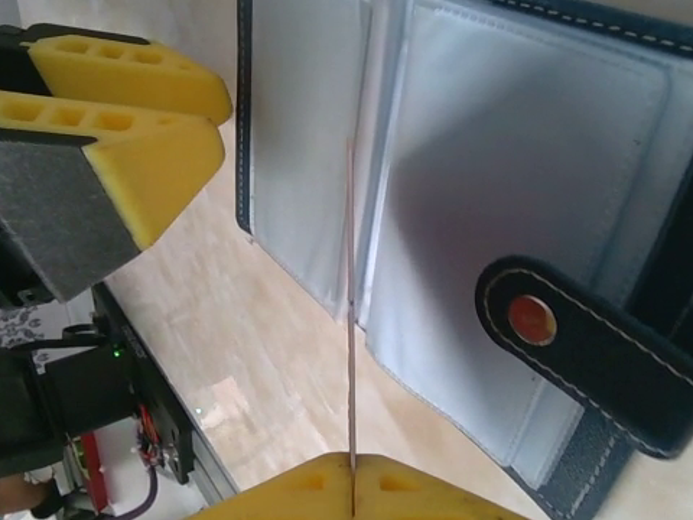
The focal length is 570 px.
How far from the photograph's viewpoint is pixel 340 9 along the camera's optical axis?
0.141 m

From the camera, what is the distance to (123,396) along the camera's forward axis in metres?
0.438

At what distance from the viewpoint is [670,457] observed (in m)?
0.091

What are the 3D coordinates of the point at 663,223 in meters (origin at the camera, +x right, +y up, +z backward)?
(0.051, 0.006, -0.090)

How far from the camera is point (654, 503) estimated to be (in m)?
0.112

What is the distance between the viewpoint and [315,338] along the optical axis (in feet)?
0.699

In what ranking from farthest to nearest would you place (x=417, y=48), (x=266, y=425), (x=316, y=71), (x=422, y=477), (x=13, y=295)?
(x=266, y=425) > (x=13, y=295) > (x=316, y=71) > (x=417, y=48) > (x=422, y=477)

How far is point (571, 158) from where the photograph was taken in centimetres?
10.0

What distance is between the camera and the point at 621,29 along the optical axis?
0.295ft

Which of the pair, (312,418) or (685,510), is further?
(312,418)

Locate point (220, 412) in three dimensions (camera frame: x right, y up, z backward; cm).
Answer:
(-7.4, -8.9, -33.0)

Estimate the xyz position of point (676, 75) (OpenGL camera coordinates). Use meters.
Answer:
(0.049, 0.027, -0.083)

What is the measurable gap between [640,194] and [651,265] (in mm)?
12

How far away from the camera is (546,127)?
4.04 inches

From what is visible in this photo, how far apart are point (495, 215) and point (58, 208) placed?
114 mm

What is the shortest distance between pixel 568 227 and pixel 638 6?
3.8 cm

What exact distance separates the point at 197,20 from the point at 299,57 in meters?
0.089

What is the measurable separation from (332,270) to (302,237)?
0.71 inches

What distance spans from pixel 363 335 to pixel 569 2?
115 millimetres

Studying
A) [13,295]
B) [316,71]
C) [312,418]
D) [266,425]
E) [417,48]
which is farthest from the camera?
[266,425]

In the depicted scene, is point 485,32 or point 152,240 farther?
point 152,240

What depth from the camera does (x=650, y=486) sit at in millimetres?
112

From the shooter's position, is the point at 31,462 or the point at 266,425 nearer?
the point at 266,425
